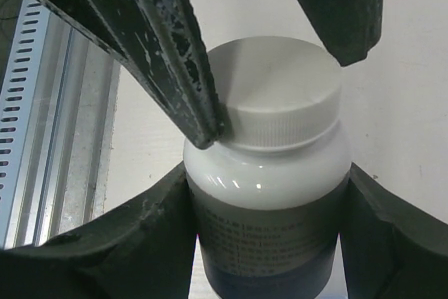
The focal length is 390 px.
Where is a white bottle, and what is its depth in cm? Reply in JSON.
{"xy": [268, 186], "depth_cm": 9.9}
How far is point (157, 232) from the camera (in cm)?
8.9
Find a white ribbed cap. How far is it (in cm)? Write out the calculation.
Pixel: (277, 83)
Edges: (220, 101), (341, 81)
Apparent span = sqrt((341 - 220)**2 + (101 - 81)**2) = 123 px
Physical span ~ 3.1 cm
Depth = focal length * physical span / apparent span = 390 * 3.1 / 123 = 9.8 cm
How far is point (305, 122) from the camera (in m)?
0.093
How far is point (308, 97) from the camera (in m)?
0.093
